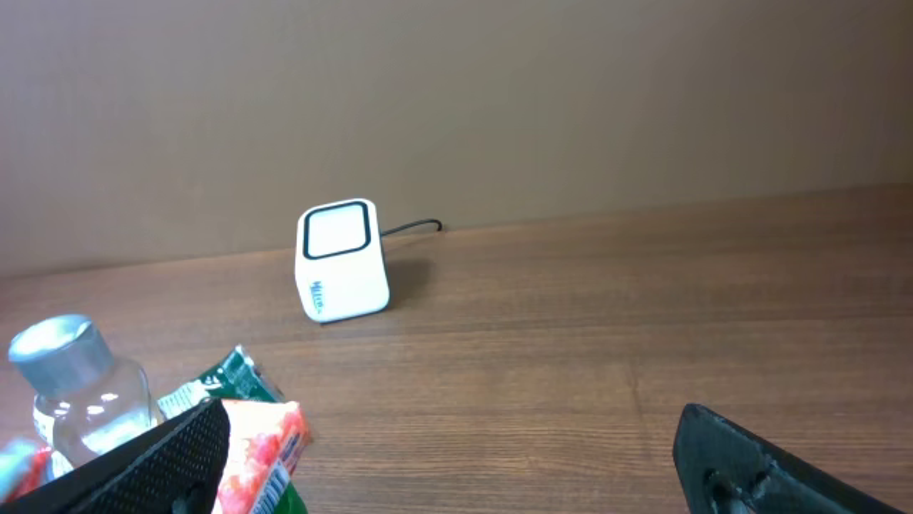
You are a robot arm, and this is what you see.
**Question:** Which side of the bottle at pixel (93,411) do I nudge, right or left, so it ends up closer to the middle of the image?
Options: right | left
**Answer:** left

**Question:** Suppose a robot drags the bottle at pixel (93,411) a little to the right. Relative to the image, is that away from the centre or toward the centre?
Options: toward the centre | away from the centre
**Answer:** toward the centre

